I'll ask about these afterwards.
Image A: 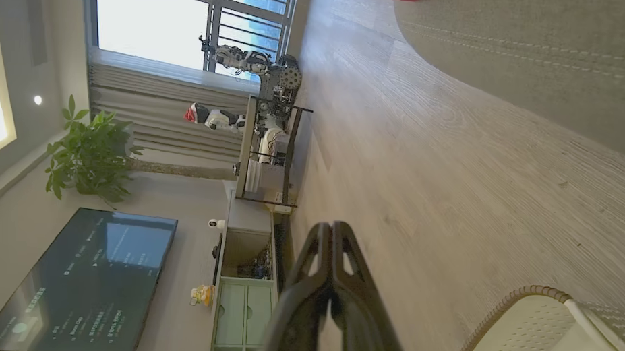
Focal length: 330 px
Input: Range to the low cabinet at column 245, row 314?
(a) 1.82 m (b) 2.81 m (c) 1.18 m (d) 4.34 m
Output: (a) 1.82 m
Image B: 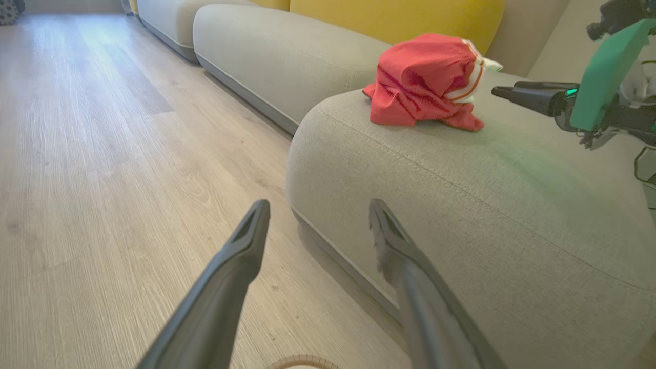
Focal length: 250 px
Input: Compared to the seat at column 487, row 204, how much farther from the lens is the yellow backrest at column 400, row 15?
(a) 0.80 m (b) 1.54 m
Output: (a) 0.80 m
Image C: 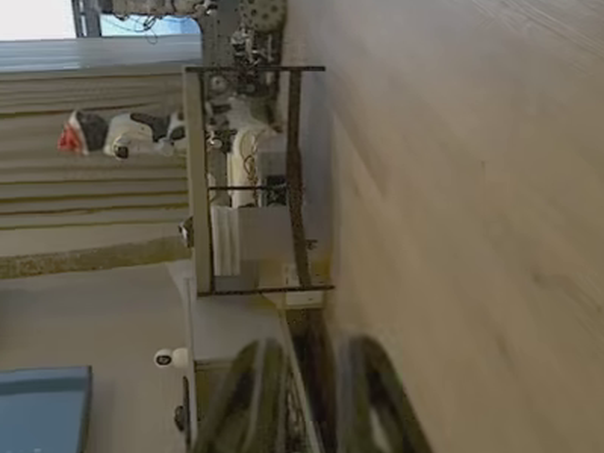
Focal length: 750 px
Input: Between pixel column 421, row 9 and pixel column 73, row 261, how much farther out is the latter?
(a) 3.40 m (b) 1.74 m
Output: (b) 1.74 m
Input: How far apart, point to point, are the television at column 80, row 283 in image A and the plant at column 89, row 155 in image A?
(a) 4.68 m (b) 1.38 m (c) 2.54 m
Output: (b) 1.38 m
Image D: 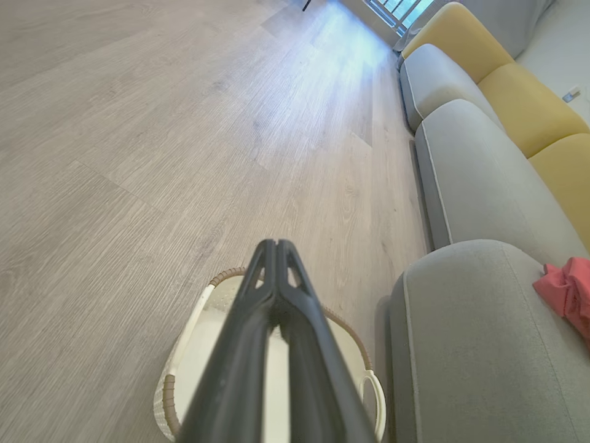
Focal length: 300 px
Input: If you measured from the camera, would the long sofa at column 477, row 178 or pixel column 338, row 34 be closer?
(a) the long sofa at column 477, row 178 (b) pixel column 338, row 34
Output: (a) the long sofa at column 477, row 178
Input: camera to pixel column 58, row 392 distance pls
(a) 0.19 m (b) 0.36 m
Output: (b) 0.36 m
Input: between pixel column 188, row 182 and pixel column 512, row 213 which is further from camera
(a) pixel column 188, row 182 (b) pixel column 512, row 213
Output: (b) pixel column 512, row 213
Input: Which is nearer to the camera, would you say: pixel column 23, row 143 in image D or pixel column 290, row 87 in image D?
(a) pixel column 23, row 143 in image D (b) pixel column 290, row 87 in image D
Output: (a) pixel column 23, row 143 in image D
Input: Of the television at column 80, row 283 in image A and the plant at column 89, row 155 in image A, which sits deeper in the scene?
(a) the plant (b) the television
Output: (a) the plant
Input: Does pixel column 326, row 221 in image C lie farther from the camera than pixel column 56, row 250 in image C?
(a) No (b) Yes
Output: (a) No
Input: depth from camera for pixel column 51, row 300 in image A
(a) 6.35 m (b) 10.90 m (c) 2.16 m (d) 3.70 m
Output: (c) 2.16 m
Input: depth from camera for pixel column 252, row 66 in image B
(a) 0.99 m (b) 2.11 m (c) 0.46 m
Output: (a) 0.99 m
